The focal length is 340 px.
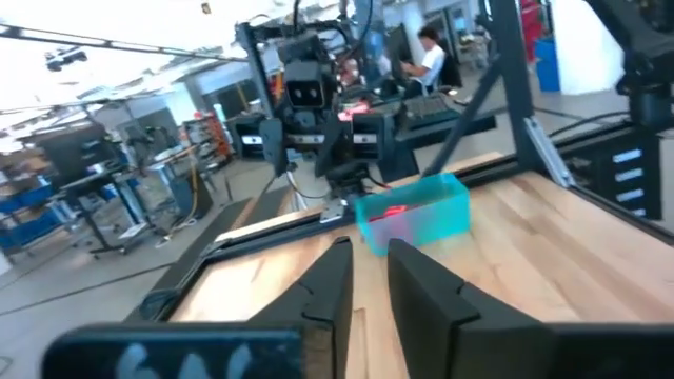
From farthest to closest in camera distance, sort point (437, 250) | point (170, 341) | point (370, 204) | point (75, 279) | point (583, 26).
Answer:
1. point (75, 279)
2. point (583, 26)
3. point (370, 204)
4. point (437, 250)
5. point (170, 341)

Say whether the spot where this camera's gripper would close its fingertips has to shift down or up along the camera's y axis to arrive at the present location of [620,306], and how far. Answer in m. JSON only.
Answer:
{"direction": "down", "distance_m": 0.093}

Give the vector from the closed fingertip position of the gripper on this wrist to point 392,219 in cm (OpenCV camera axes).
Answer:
(7.4, 2.4, 43.8)

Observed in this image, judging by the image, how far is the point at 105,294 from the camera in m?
3.10

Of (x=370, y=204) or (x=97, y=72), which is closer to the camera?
(x=370, y=204)

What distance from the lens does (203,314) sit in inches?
22.78

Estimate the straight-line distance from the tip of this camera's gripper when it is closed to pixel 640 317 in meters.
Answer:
0.35

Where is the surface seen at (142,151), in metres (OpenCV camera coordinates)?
(-2.777, -0.584, 4.767)

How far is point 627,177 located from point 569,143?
0.13 metres

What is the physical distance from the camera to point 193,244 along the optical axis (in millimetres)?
3591

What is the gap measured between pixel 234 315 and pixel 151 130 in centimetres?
547.3

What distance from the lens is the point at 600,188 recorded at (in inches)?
26.66

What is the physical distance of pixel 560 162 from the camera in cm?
59.5

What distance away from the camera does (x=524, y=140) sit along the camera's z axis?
0.65 m

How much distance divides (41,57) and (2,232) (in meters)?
2.56

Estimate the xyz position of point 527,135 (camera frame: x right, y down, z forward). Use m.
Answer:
(0.358, -0.110, 0.648)

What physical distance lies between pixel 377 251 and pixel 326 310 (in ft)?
1.69

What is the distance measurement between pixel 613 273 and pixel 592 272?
19mm

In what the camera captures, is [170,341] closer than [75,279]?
Yes

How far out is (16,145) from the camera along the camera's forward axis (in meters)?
4.67

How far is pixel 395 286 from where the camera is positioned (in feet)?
0.30

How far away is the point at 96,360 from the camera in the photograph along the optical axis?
0.04m

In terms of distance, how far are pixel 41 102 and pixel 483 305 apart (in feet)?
20.82

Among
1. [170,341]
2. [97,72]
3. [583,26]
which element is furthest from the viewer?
[97,72]

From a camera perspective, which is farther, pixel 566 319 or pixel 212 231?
pixel 212 231

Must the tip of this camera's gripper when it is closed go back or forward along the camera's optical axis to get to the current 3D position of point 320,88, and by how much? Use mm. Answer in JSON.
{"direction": "forward", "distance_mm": 316}

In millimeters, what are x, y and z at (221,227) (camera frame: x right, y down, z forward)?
(-1318, 394, 3793)
